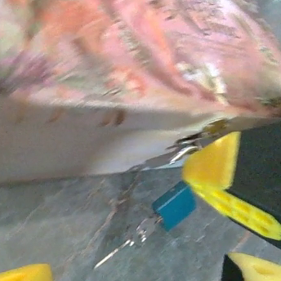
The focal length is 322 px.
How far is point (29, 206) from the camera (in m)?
0.188
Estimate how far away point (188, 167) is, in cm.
19.7
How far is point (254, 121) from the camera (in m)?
0.199
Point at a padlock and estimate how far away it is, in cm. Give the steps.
Location: (172, 204)
Edge pixels: (160, 217), (192, 192)
Span in pixels = √((192 - 160)² + (217 - 192)²) = 41 px
Actual span ≈ 2.5 cm
Distance from the camera = focal length · actual span / span in pixels = 322 · 2.5 / 41 = 19.6 cm
